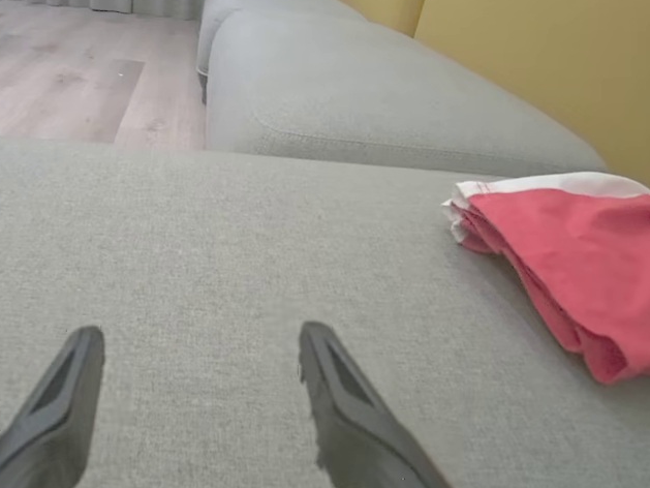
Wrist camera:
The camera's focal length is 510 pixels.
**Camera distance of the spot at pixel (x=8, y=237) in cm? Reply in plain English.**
It's roughly 27.7 cm from the lens.

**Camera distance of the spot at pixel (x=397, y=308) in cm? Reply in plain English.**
It's roughly 29.9 cm from the lens.

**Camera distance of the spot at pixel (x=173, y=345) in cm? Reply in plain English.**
It's roughly 23.4 cm from the lens.

